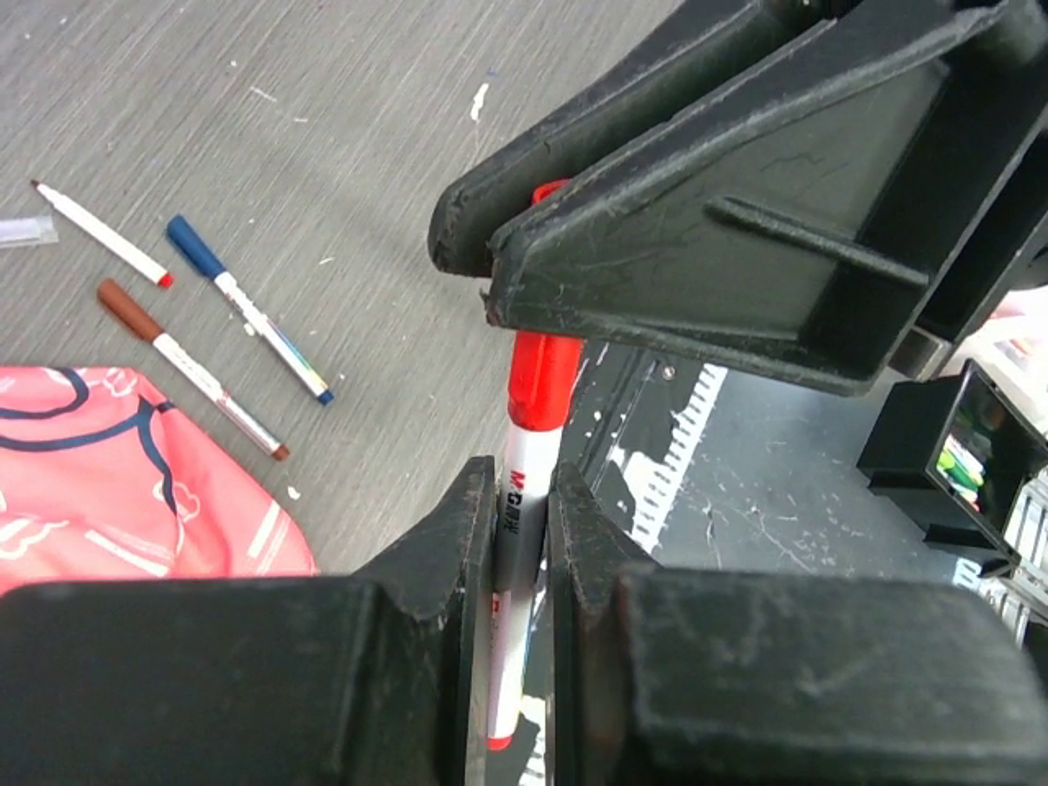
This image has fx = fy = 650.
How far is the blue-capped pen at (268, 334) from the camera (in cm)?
38.1
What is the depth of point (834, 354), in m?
0.128
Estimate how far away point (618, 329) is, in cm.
10.9
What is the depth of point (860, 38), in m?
0.100
